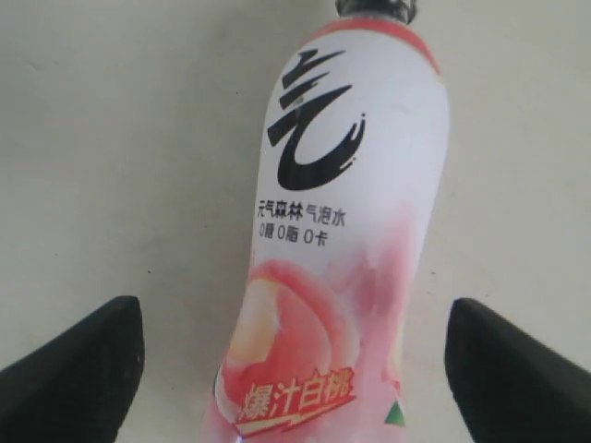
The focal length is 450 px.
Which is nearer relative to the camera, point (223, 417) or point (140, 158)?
point (223, 417)

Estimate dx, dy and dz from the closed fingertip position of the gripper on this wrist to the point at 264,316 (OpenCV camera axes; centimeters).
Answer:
(-0.8, 0.2, 1.6)

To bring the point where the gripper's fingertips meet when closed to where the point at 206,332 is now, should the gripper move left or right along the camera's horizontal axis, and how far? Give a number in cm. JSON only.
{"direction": "left", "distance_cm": 3.5}

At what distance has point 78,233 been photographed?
0.635ft

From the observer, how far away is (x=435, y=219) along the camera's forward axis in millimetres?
199

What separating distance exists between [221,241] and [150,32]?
10.2 centimetres

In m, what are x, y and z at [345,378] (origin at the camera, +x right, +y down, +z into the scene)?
(0.015, 0.049, 0.128)

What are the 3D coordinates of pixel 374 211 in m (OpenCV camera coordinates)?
(0.024, 0.003, 0.138)

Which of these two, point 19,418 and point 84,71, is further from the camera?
point 84,71

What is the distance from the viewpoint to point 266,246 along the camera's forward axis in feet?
0.467

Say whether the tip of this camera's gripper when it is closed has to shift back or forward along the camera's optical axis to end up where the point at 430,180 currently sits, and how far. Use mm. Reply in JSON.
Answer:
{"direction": "forward", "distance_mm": 27}

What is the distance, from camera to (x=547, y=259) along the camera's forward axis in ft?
0.646

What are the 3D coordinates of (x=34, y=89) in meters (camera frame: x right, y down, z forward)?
(-0.115, -0.050, 0.204)

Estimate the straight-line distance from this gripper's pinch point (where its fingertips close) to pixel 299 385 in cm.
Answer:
2.0

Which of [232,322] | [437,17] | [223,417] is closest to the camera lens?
[223,417]

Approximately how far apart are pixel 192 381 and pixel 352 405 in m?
0.083

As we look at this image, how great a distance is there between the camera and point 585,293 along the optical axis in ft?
0.639

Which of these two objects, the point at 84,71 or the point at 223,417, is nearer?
the point at 223,417

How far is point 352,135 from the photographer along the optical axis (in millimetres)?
139

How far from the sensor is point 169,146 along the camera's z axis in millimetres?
201

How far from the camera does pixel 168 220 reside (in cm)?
19.6

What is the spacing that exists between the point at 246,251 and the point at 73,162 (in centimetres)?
8.4

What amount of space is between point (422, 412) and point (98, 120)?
0.184 metres

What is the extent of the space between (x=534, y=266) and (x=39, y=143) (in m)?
0.220

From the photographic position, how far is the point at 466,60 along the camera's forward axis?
8.34 inches

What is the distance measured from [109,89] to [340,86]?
0.116 metres

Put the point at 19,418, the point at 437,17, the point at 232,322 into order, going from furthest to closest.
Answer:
the point at 437,17
the point at 232,322
the point at 19,418
